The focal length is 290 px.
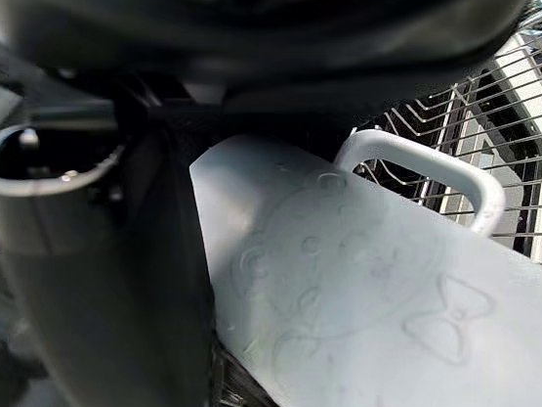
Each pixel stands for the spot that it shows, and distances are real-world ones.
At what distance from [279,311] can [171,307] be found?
2.5 centimetres

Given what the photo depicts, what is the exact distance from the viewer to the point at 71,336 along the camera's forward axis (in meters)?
0.051

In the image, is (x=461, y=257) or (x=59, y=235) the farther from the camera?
(x=461, y=257)

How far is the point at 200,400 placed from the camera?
0.070 metres

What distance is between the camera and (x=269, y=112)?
0.070m

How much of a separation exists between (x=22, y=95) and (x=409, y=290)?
0.269 ft

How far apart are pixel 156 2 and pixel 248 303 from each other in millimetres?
62

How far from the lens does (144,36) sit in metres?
0.045

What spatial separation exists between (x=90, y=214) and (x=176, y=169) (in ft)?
0.064

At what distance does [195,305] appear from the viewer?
6.6cm

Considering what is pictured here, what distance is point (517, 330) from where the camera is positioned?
2.28 inches

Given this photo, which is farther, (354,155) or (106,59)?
(354,155)

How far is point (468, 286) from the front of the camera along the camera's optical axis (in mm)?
63

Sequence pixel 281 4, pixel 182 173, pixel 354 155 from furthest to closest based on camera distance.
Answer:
1. pixel 354 155
2. pixel 182 173
3. pixel 281 4

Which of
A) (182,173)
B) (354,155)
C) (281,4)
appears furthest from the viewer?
(354,155)

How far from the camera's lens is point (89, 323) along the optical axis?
5.1 cm

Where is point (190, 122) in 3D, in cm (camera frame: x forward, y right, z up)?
(7.1, -1.9, 1.9)

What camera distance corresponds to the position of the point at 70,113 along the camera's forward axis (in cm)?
4.7

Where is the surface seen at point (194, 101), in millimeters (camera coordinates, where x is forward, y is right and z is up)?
(58, -15, 20)

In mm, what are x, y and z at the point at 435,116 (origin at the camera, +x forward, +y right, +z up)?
(333, 181, 96)

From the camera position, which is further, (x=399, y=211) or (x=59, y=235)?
(x=399, y=211)

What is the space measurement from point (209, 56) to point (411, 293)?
6.2cm

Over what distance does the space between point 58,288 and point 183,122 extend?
0.041 m
